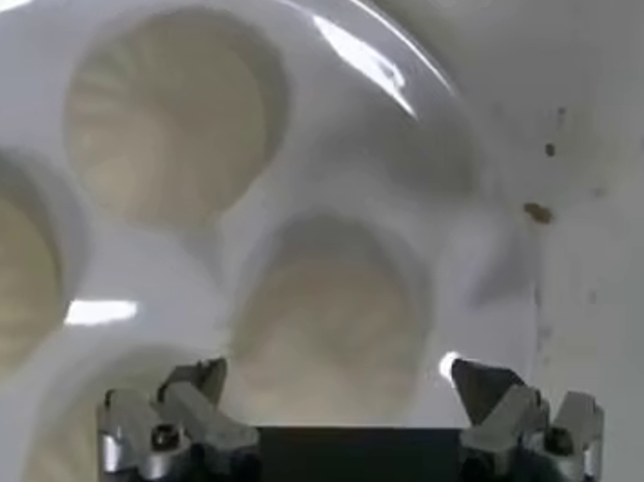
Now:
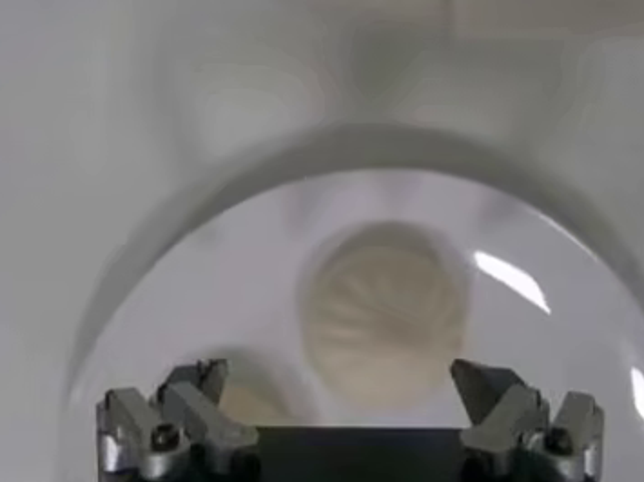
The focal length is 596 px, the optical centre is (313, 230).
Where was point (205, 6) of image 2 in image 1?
out of view
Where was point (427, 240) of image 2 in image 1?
[237, 38]
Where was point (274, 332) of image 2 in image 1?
[45, 135]
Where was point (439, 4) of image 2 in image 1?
out of view
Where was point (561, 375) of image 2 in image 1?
[395, 226]
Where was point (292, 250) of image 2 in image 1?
[69, 32]
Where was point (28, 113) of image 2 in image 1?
out of view
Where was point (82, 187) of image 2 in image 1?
out of view
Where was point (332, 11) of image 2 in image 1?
out of view
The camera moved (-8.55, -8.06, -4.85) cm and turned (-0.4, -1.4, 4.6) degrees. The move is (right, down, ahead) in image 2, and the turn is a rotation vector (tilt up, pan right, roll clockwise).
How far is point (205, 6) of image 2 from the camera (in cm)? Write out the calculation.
Same point in image 1: out of view, so can't triangulate
Depth by eye ≈ 28.9 cm
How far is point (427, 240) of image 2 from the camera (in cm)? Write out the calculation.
Same point in image 1: (237, 38)
Lens distortion: small
Corrected for the turn = (237, 38) rotated by (0.4, 1.4, -4.6) degrees = (236, 40)
Shift in y = 40 − 240 = -200 px
Pixels from centre = 40 − 230 = -190 px
Depth = (focal length × move down − pixels from centre × move ahead) / shift = (596 × (-8.06) − (-190) × (-4.85)) / (-200) = (-4803.76 − 921.5) / (-200) = -5725.26 / (-200) = 28.6 cm
